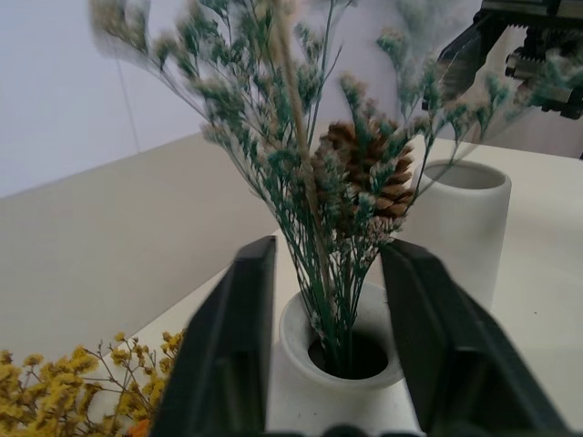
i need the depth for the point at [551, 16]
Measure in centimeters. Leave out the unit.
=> 17.0
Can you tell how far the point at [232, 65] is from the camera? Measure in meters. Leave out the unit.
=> 0.104
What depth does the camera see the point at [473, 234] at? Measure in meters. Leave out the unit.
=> 0.211
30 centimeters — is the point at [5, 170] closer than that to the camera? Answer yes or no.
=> no
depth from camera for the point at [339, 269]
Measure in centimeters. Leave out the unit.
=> 10.4
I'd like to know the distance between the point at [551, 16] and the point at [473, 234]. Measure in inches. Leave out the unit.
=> 4.5
